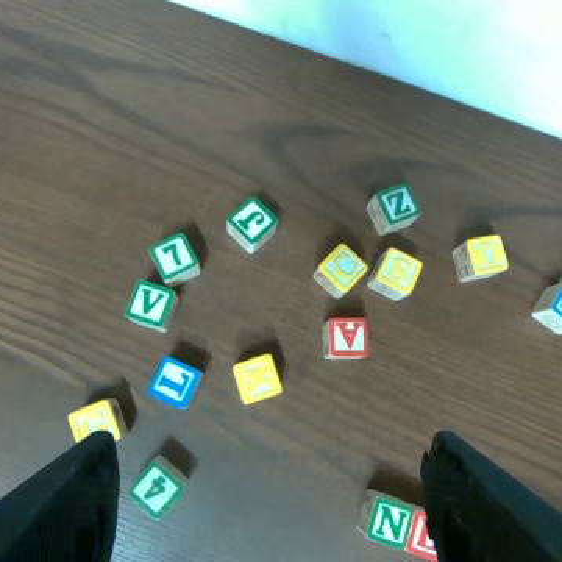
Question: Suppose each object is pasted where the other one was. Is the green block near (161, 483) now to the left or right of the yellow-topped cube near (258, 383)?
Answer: right

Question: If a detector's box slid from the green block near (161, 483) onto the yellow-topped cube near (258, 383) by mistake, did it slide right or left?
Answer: right

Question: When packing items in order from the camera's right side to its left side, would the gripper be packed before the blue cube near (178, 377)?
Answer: yes

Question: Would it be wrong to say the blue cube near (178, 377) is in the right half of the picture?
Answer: yes

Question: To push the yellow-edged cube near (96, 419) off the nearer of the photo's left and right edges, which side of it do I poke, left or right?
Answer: right

